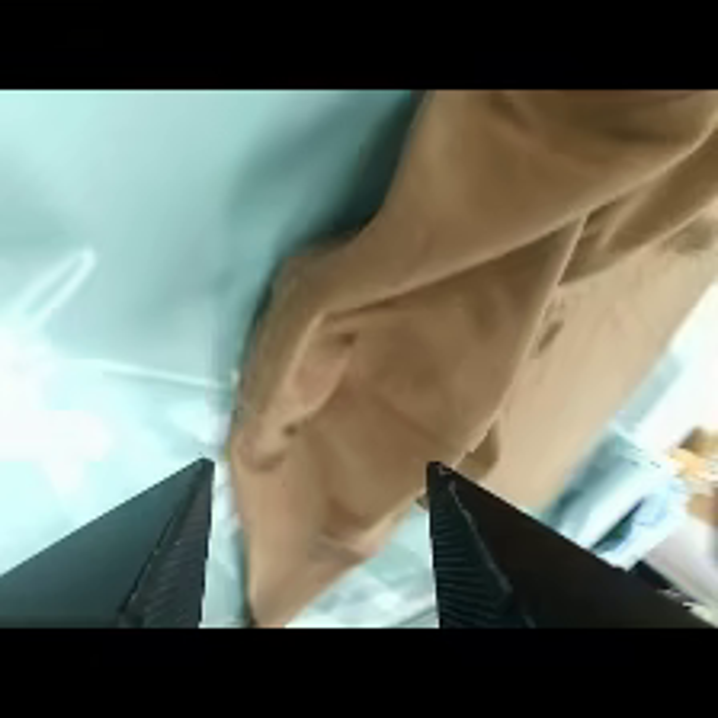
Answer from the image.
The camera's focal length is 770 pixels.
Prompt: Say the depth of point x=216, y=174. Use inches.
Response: About 7.2in.

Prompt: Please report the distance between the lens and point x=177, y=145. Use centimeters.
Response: About 17.0cm.

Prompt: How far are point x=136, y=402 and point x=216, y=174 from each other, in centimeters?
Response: About 6.6cm.

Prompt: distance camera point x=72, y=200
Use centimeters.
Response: About 15.8cm.

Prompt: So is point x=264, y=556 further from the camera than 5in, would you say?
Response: Yep.

